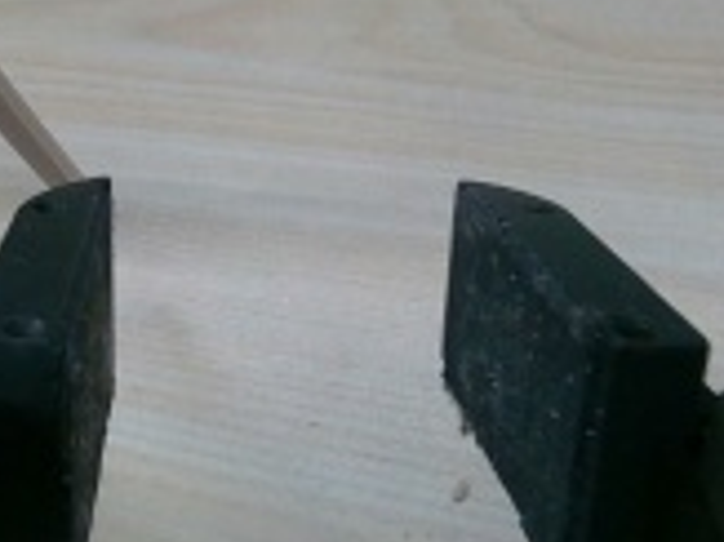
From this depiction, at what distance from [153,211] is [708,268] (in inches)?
4.22

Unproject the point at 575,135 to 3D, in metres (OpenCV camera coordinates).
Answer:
(0.040, -0.027, 0.195)

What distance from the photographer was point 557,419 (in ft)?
0.273

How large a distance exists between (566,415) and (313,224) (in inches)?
4.61

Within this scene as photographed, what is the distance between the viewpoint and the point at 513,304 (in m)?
0.092

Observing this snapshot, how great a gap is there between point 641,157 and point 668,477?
0.388 ft

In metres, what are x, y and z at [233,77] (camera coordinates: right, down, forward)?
(-0.030, -0.045, 0.222)

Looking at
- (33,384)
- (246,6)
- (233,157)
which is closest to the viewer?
(33,384)

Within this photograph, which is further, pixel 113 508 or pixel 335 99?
pixel 335 99

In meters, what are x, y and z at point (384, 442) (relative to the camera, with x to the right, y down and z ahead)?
(0.003, 0.028, 0.166)

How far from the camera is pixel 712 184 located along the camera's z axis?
0.183 m

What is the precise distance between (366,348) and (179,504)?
0.042m

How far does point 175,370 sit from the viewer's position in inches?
7.12

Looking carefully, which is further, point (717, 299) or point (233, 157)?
point (233, 157)

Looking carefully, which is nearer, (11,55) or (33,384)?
(33,384)

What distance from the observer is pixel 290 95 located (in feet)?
0.706

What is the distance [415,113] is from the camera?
0.206 m

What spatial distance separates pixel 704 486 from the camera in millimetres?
78

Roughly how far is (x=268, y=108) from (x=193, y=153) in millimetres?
20

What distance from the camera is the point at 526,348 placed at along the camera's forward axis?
89 millimetres

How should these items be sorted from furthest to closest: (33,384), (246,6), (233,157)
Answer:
(246,6), (233,157), (33,384)

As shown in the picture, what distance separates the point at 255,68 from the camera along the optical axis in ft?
0.730
